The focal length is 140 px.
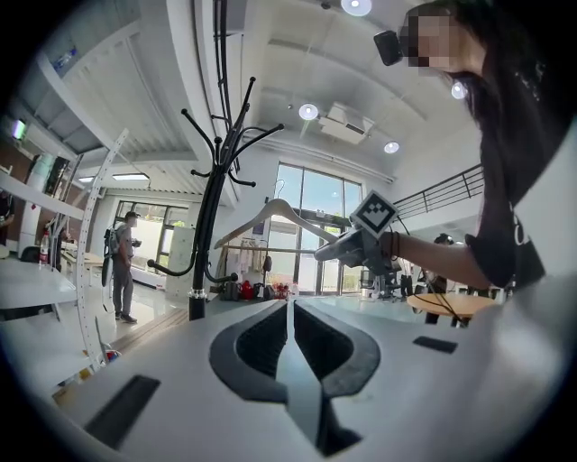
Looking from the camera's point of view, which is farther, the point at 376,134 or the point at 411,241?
the point at 376,134

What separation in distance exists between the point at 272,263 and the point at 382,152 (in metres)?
5.957

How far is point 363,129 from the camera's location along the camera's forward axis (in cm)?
307.8

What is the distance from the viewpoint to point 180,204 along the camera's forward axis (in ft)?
11.382

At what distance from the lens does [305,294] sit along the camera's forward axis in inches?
156.62

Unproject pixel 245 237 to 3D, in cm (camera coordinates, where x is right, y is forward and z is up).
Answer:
(-118.9, 354.2, -16.9)

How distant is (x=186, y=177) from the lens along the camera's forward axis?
2604 millimetres

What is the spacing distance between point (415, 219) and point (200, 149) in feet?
20.387

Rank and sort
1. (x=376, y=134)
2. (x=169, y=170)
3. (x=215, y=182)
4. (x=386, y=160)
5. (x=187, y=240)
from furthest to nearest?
(x=386, y=160) > (x=376, y=134) > (x=187, y=240) > (x=169, y=170) > (x=215, y=182)

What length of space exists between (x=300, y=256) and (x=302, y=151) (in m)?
3.588

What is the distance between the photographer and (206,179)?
8.903 feet

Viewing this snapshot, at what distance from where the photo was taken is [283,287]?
11.757 ft

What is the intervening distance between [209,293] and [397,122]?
25.087 feet

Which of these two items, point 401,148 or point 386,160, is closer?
point 401,148

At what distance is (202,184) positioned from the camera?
294.5 cm

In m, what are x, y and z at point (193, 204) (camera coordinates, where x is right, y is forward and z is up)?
(-2.828, 3.460, 0.795)

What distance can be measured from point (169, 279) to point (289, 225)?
362.3 cm

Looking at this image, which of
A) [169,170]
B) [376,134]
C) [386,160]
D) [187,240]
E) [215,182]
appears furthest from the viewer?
[386,160]

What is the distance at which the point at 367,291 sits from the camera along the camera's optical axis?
4071 mm

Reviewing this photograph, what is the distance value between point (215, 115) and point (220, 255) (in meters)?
3.024

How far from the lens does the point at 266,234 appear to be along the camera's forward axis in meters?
3.762

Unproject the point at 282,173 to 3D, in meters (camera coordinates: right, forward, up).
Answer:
(-0.254, 4.466, 1.992)

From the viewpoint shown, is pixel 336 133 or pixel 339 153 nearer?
pixel 336 133
